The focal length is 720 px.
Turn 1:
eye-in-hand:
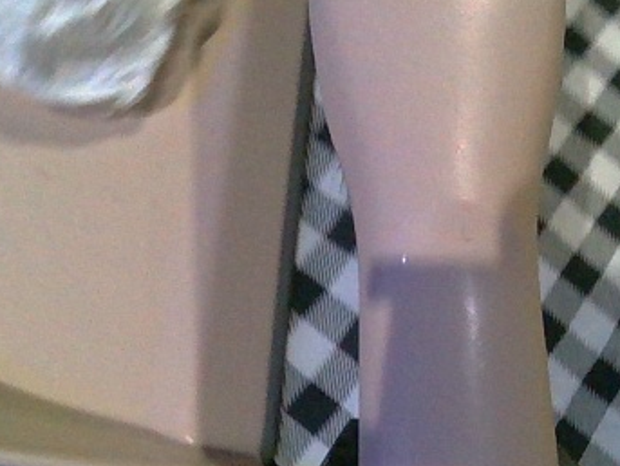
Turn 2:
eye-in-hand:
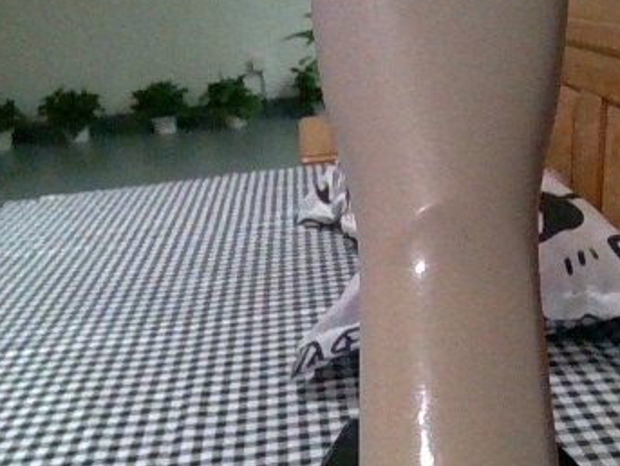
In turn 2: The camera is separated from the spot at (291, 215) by 1.313 m.
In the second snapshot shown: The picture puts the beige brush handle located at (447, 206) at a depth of 0.086 m.
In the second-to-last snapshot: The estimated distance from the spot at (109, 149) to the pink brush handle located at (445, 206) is 0.119 m.
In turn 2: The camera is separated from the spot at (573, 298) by 0.743 m.
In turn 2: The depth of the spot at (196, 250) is 1.211 m.
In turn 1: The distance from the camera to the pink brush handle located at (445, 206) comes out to 0.084 m.
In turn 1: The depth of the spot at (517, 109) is 0.088 m.
